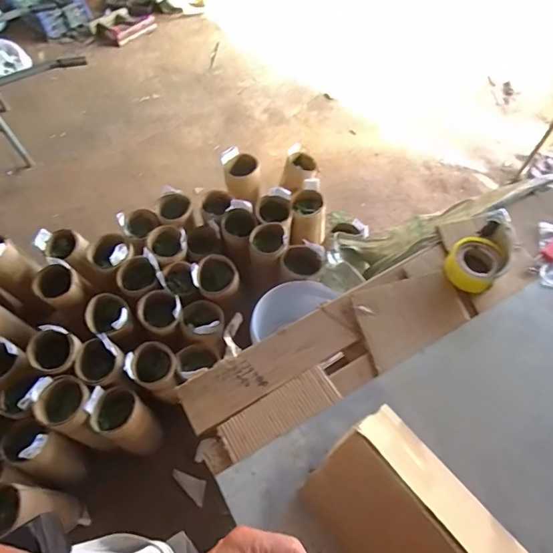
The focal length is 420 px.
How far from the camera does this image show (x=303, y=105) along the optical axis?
7.167 feet

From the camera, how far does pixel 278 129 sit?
2062 millimetres

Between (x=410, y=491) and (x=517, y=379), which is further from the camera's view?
(x=517, y=379)

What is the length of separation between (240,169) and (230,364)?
901mm

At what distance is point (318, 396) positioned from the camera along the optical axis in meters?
0.72

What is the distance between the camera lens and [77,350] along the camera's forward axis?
1173 millimetres

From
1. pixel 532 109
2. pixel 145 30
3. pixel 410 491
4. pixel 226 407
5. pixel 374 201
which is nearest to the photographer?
pixel 410 491

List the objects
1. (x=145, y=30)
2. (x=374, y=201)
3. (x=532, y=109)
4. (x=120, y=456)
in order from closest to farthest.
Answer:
(x=120, y=456) < (x=374, y=201) < (x=532, y=109) < (x=145, y=30)

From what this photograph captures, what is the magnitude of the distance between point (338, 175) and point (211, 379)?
4.677 ft

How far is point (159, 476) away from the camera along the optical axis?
1327mm

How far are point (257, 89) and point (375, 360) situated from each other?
1840 millimetres

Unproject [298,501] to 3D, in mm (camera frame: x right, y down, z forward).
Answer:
(32, 326, 608)

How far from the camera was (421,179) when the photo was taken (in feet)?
6.33

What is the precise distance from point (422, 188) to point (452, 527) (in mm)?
1649

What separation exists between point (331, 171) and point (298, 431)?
1.48 metres

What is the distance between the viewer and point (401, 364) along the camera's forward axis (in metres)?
0.73

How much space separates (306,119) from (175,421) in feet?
5.06

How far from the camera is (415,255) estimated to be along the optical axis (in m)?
0.86

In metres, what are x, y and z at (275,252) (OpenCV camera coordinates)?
(-0.003, -0.077, 1.330)

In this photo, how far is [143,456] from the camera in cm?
131.6

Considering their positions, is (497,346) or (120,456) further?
(120,456)

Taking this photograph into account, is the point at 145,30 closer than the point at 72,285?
No

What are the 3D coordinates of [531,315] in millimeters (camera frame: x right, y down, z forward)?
(470, 72, 770)
